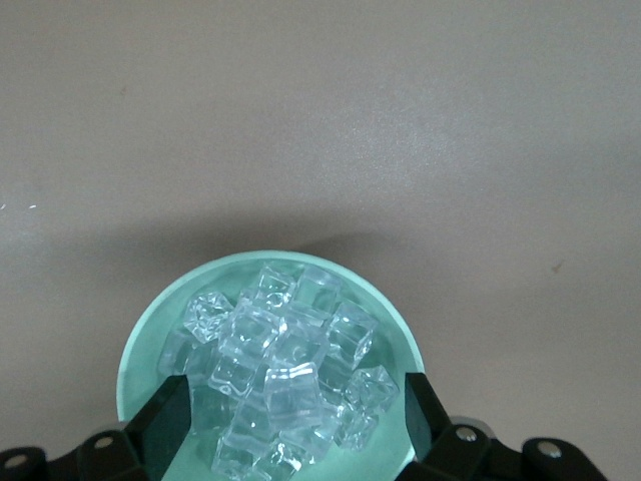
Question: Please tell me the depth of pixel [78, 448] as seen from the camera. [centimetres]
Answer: Approximately 10.3 centimetres

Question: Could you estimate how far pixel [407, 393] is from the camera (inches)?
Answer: Approximately 5.6 inches

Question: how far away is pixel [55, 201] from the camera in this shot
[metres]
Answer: Approximately 0.208 metres

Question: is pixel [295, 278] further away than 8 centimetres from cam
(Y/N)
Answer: Y

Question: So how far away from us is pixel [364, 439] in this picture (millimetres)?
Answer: Approximately 193 millimetres

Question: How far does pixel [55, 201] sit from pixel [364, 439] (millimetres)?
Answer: Approximately 205 millimetres

